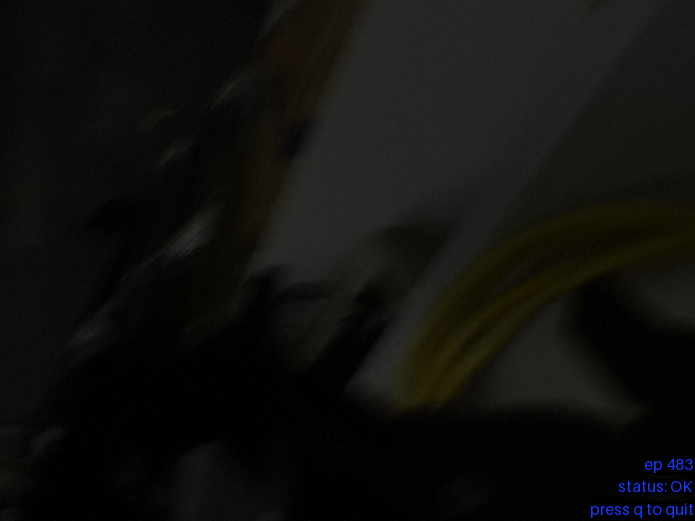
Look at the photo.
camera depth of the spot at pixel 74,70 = 1.42 m
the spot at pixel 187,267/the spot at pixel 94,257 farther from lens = The spot at pixel 94,257
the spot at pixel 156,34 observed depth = 1.38 m
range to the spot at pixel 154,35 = 1.38 m
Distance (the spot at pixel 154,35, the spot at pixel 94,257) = 0.64 m
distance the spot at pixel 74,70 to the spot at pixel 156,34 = 0.26 m
